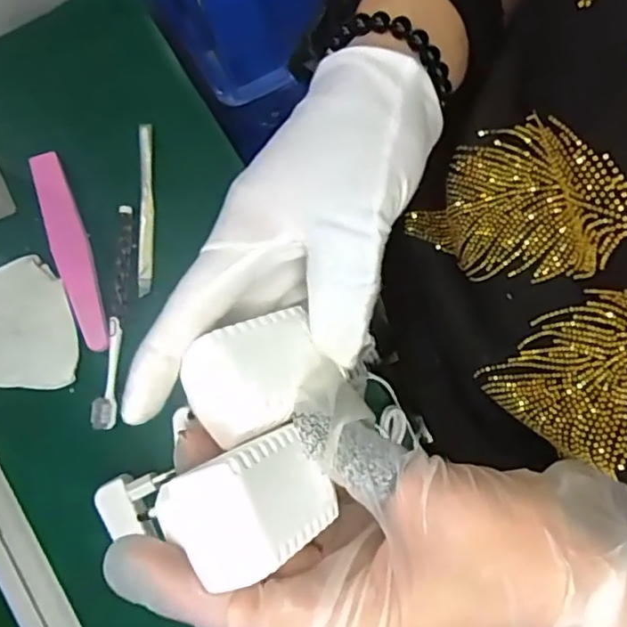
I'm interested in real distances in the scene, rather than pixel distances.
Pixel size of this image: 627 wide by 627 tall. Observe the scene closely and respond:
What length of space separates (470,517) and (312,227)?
0.109 m

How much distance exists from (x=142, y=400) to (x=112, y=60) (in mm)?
456

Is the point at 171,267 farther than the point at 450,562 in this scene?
Yes

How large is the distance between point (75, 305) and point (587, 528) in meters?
0.419

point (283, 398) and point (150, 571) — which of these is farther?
point (283, 398)

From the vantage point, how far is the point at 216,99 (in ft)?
2.401

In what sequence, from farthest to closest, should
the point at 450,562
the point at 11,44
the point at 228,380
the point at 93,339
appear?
the point at 11,44, the point at 93,339, the point at 228,380, the point at 450,562

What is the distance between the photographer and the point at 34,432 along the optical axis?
485mm

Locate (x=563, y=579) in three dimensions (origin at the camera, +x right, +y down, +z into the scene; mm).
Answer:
(79, 84, 192)

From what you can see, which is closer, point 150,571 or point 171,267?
point 150,571

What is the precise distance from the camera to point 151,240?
51.8 centimetres

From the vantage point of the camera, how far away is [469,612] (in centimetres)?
19.1

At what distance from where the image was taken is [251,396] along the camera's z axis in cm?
21.0

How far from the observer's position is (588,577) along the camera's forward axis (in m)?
0.193

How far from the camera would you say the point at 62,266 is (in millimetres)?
502

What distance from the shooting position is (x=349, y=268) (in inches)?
8.44

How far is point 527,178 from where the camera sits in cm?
24.5

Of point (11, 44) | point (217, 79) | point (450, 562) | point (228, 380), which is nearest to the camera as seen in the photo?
point (450, 562)

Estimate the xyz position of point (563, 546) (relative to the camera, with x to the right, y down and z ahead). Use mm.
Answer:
(80, 75, 195)

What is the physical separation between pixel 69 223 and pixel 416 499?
1.375 feet

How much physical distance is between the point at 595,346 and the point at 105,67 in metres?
0.511

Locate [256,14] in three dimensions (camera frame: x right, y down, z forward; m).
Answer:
(-0.067, -0.346, 0.705)

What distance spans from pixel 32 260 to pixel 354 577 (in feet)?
1.333
